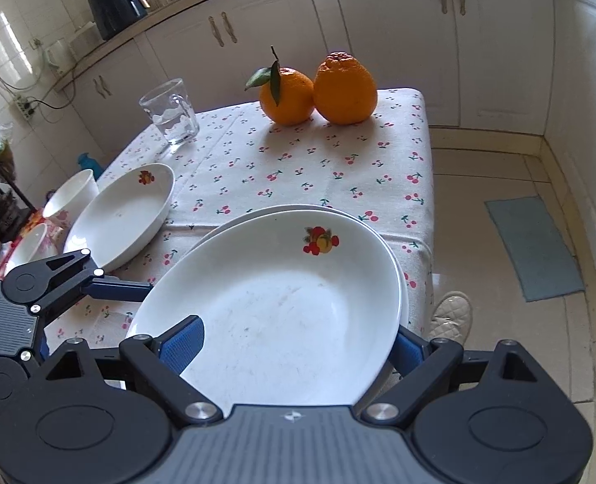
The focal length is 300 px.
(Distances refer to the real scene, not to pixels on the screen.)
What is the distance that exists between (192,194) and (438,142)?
3.423 ft

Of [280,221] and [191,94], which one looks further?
[191,94]

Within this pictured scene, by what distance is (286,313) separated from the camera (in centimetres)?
17.4

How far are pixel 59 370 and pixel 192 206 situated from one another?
290mm

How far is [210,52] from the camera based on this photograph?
1041 millimetres

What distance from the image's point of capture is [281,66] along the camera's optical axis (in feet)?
3.39

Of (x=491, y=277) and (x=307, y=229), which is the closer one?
(x=307, y=229)

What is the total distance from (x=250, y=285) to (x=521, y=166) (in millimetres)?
1175

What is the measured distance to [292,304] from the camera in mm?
176

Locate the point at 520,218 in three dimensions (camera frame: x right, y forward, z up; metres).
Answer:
(0.701, 0.791, 0.080)

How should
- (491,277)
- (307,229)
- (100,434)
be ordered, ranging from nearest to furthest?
(100,434) → (307,229) → (491,277)

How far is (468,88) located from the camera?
867 millimetres

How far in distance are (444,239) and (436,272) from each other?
11.9cm

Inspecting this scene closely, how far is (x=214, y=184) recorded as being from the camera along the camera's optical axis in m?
0.35

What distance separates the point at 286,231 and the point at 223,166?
21.4 cm

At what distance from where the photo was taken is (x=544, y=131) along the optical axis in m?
0.84

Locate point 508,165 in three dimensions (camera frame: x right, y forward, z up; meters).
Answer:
(0.791, 0.938, 0.294)

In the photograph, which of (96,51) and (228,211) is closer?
(228,211)

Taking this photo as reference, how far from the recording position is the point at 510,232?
774mm

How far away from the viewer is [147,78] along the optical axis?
3.906 ft

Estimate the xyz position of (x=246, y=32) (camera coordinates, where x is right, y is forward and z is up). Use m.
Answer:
(-0.186, 0.943, 0.780)

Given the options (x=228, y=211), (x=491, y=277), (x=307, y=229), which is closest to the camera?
(x=307, y=229)

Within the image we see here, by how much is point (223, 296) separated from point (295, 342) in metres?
0.06
